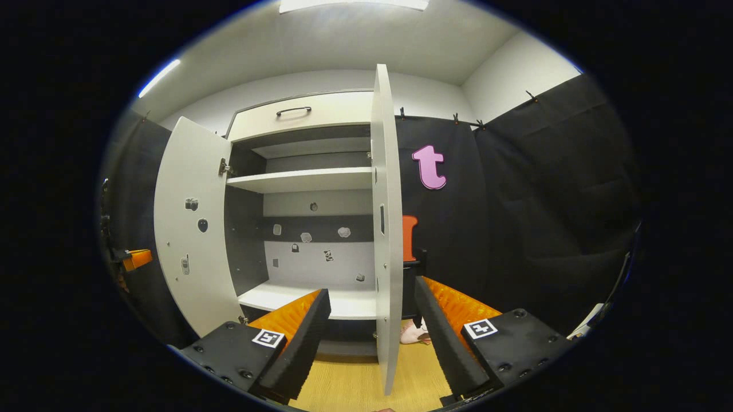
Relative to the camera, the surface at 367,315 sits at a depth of 0.427 m.
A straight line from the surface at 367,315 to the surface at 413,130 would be 0.969 m long.
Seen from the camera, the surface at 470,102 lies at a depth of 1.110 m.
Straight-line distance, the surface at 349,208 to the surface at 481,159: 0.845 m.
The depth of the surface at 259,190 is 0.592 m.
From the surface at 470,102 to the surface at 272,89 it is 1.720 m.
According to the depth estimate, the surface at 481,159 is 0.906 m from the camera.
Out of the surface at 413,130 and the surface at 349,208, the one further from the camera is the surface at 413,130.
